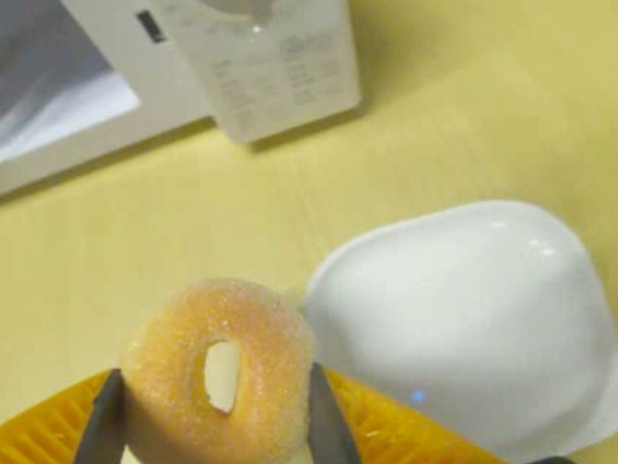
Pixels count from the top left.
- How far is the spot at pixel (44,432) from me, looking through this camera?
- The camera is 3.7 in from the spot at pixel (44,432).
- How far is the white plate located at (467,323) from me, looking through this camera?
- The camera is 8.8 in from the white plate located at (467,323).
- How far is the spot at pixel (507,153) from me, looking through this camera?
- The camera is 10.1 in from the spot at pixel (507,153).
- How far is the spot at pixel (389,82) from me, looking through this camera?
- The camera is 11.3 in from the spot at pixel (389,82).
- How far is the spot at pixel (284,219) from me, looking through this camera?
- The camera is 10.3 in from the spot at pixel (284,219).
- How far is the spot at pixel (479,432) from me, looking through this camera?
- The camera is 7.9 in from the spot at pixel (479,432).
